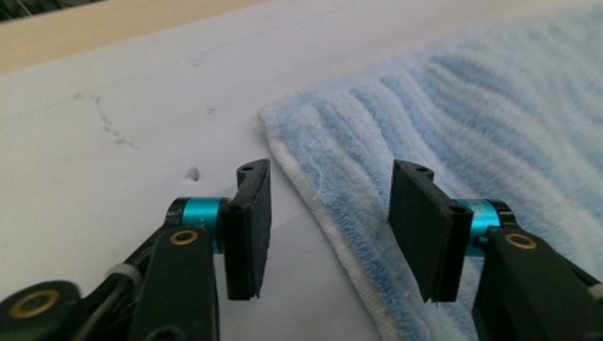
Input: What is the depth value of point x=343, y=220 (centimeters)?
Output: 11.5
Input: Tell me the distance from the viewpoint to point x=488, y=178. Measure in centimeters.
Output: 12.8
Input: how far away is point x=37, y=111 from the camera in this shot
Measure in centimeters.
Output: 13.3
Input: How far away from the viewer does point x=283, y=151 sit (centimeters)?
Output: 12.9
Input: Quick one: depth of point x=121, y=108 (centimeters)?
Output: 13.6
